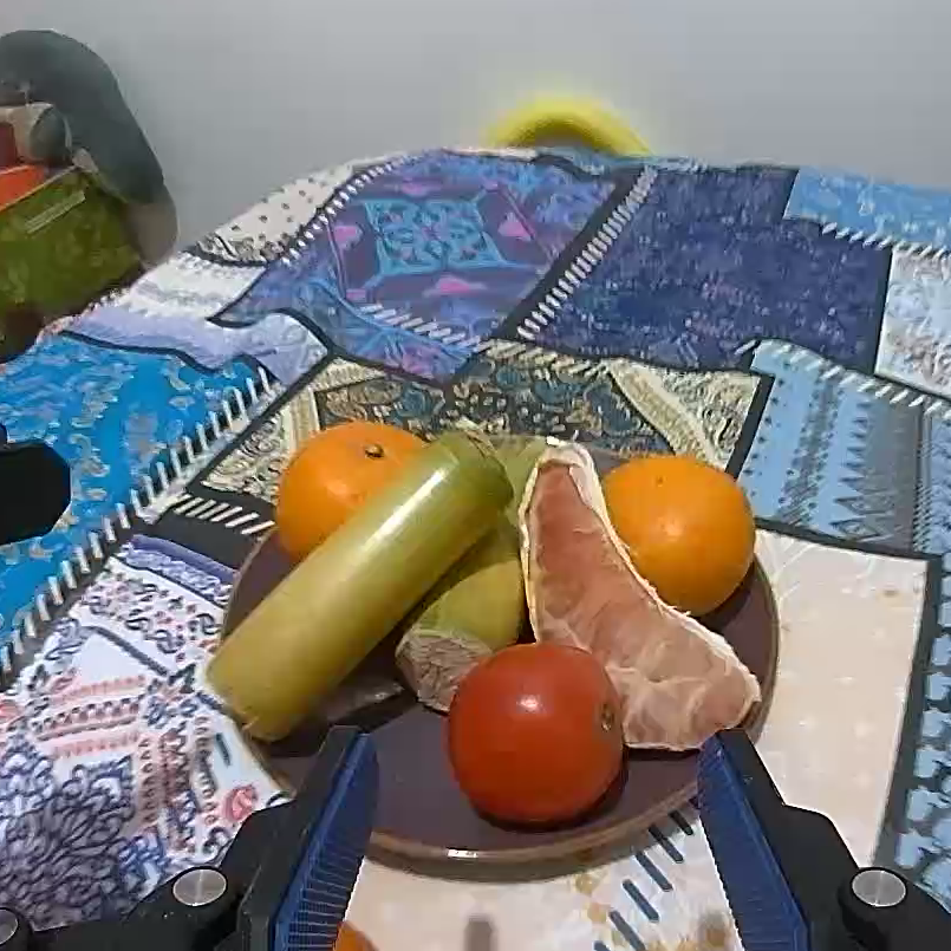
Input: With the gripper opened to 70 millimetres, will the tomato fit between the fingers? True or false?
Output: true
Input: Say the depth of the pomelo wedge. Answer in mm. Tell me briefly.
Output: The depth of the pomelo wedge is 204 millimetres.
